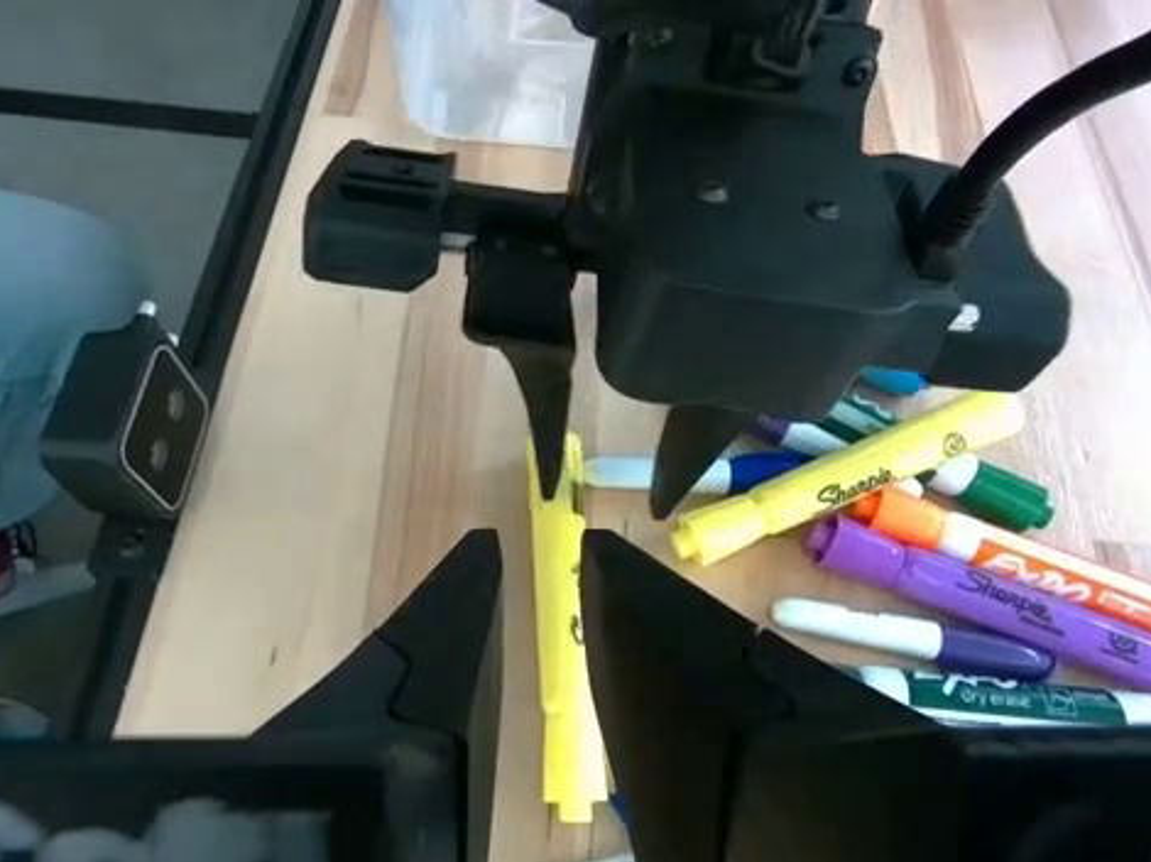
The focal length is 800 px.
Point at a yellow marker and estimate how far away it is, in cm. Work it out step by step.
Location: (980, 417)
Edges: (674, 548), (1016, 402)
Size in pixels = sqrt((1016 - 674)^2 + (548 - 402)^2) = 372 px
Actual size: about 12.2 cm
Distance from the camera = focal length * actual size / size in pixels = 800 * 12.2 / 372 = 26.2 cm
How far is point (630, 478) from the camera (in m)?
0.275
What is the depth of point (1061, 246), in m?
0.341
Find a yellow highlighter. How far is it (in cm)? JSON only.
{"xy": [571, 733], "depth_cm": 22.9}
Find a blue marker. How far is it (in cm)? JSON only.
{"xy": [615, 473], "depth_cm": 27.5}
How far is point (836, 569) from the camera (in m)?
0.262
